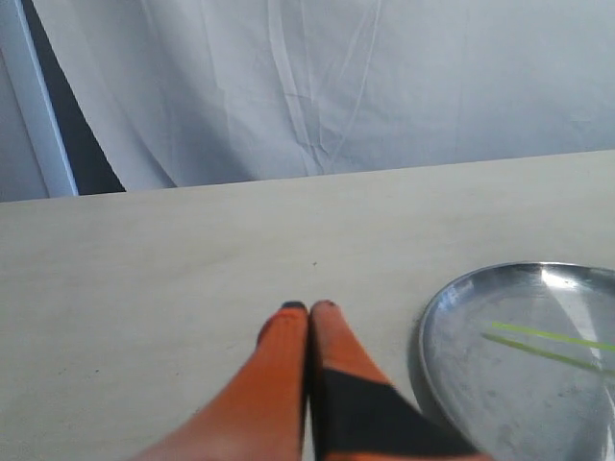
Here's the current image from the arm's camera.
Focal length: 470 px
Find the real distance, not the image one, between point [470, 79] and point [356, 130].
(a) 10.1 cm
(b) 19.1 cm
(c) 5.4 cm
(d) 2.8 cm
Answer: (b) 19.1 cm
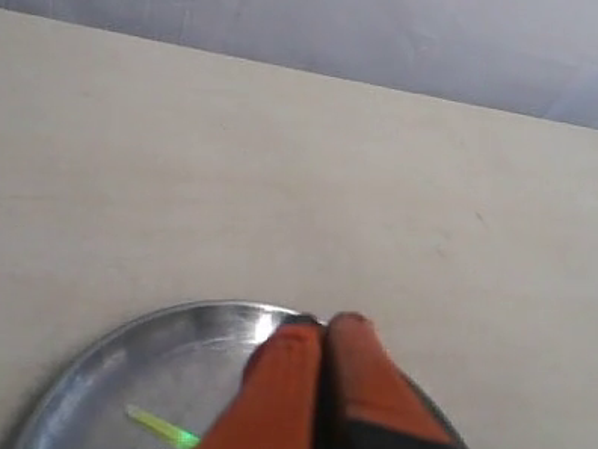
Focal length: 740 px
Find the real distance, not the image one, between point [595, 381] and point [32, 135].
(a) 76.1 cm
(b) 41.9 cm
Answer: (b) 41.9 cm
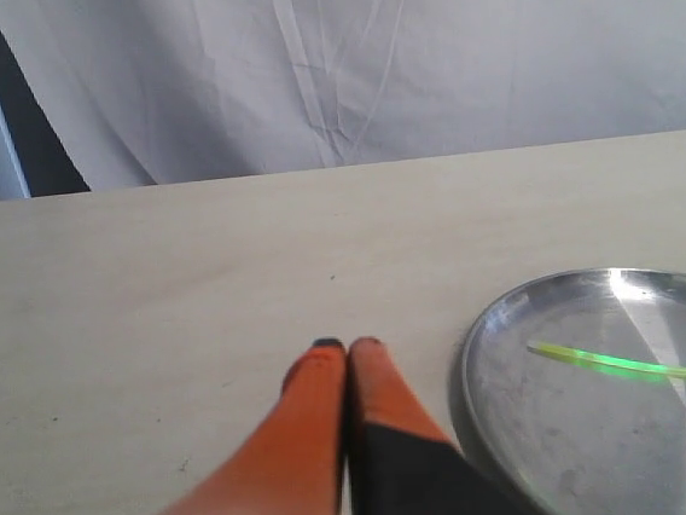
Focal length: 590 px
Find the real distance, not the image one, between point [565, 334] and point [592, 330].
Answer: 1.9 cm.
